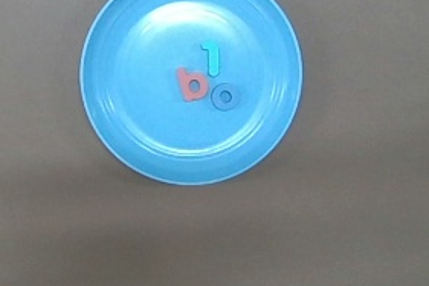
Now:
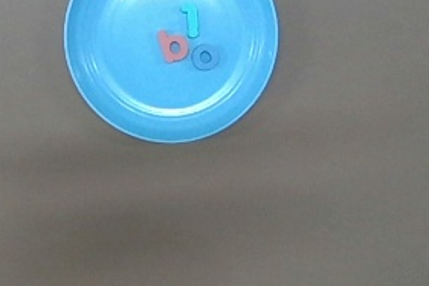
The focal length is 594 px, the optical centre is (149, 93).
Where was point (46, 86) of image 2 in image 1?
[59, 121]
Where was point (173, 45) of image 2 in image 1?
[192, 83]
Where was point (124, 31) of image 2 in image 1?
[142, 67]
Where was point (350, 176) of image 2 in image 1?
[372, 224]
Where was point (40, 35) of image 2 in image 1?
[55, 69]
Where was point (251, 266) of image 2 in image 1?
out of view
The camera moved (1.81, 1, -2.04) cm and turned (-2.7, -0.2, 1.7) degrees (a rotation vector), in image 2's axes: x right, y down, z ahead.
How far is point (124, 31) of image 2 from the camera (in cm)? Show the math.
In image 1: (142, 67)
Lens distortion: small
Without the rotation = (142, 67) rotated by (2.7, 0.2, -1.7) degrees = (143, 39)
Disparity in x = 143 - 124 = 19 px
Pixels from centre = 143 - 149 = -6 px
Depth = (focal length × move right - pixels from centre × move ahead) / disparity = (594 × 1.81 - (-6) × (-2.04)) / 19 = (1075.14 - 12.24) / 19 = 1062.9 / 19 = 55.9 cm
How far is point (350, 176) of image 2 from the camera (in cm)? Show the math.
In image 1: (372, 224)
Lens distortion: small
Without the rotation = (372, 224) rotated by (2.7, 0.2, -1.7) degrees = (376, 188)
Disparity in x = 376 - 350 = 26 px
Pixels from centre = 376 - 149 = 227 px
Depth = (focal length × move right - pixels from centre × move ahead) / disparity = (594 × 1.81 - 227 × (-2.04)) / 26 = (1075.14 - (-463.08)) / 26 = 1538.22 / 26 = 59.2 cm
